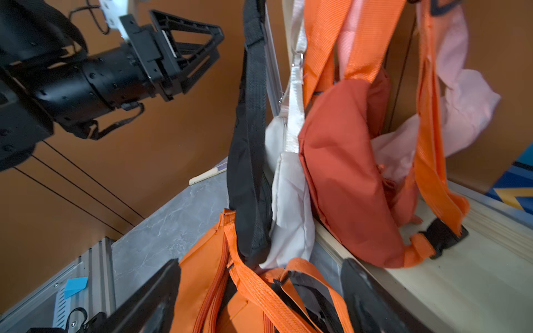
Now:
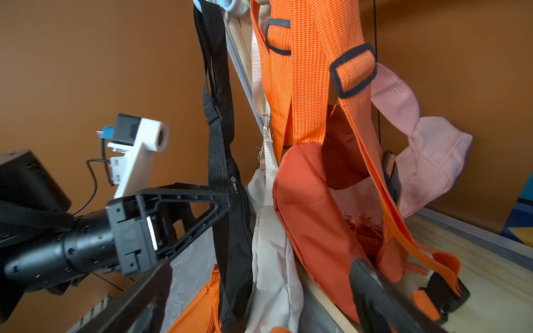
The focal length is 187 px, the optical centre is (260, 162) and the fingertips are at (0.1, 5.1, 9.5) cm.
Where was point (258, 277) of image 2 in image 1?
[278, 216]
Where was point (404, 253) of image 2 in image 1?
[416, 200]
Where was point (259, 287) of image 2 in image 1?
[279, 224]
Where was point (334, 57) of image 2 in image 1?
out of view
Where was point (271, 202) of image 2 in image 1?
[294, 147]
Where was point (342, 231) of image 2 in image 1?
[372, 174]
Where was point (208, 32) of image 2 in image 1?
out of view
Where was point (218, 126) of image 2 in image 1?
[261, 49]
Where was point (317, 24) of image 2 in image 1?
out of view
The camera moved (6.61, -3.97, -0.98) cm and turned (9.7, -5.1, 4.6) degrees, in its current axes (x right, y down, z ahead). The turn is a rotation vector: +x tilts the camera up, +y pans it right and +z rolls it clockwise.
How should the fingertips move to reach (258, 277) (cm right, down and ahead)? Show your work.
Same point in image 1: (278, 216)
Lens distortion: small
With the camera's turn undone = (278, 216) rotated by (-9.7, 5.1, -4.6) degrees = (303, 251)
Parallax in x = 303 − 258 = 45 px
Pixels from centre = 303 − 260 = 43 px
Depth = (focal length × move right − pixels from centre × move ahead) / parallax = (187 × 6.61 − 43 × (-0.98)) / 45 = (1236.07 − (-42.14)) / 45 = 1278.21 / 45 = 28.4 cm
Right of the camera ≈ -0.4 cm
Down from the camera ≈ 16.3 cm
Offset = (right, down, depth) − fingertips = (-0.4, 16.3, 28.4) − (0.1, 5.1, 9.5) = (-0.5, 11.2, 18.9) cm
Between the fingers? no
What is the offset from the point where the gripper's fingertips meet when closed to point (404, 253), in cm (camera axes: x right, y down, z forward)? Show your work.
Same point in image 1: (416, 200)
Lens distortion: small
With the camera's turn undone = (416, 200) rotated by (-9.7, 5.1, -4.6) degrees = (460, 224)
Parallax in x = 460 − 404 = 56 px
Pixels from centre = 460 − 260 = 200 px
Depth = (focal length × move right − pixels from centre × move ahead) / parallax = (187 × 6.61 − 200 × (-0.98)) / 56 = (1236.07 − (-196)) / 56 = 1432.07 / 56 = 25.6 cm
Right of the camera ≈ 19.7 cm
Down from the camera ≈ 11.7 cm
Offset = (right, down, depth) − fingertips = (19.7, 11.7, 25.6) − (0.1, 5.1, 9.5) = (19.6, 6.6, 16.1) cm
Between the fingers? no
